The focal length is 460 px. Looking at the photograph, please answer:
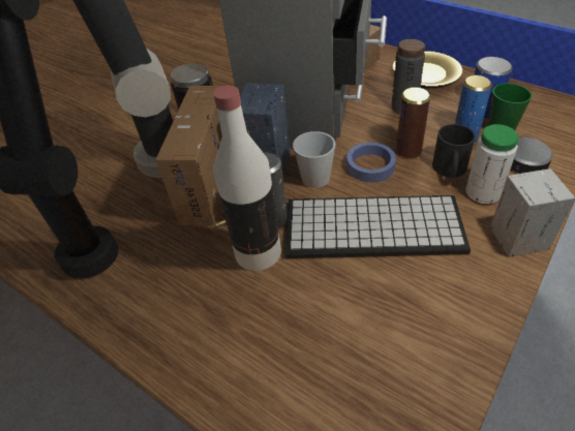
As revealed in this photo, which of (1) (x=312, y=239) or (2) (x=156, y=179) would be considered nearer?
(1) (x=312, y=239)

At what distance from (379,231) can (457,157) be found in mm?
203

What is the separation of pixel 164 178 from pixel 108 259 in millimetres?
160

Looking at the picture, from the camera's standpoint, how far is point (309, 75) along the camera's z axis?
0.837 m

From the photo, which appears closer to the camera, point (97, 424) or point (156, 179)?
point (156, 179)

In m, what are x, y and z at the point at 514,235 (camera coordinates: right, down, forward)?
(0.354, 0.031, 0.693)

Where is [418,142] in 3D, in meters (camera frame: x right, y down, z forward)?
(0.255, -0.143, 0.880)

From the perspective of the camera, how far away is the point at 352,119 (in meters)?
1.022

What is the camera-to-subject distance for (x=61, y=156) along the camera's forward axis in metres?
0.654

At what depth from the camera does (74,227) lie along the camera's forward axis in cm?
71.9

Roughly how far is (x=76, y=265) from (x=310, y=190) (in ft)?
1.334

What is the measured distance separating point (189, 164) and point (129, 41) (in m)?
0.224

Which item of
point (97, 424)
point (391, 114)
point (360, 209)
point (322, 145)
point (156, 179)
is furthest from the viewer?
point (97, 424)

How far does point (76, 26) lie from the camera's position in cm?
145.6

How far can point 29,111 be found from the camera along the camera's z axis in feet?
2.017

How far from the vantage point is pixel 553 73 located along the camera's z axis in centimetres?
110.2

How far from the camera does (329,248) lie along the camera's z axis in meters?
0.751
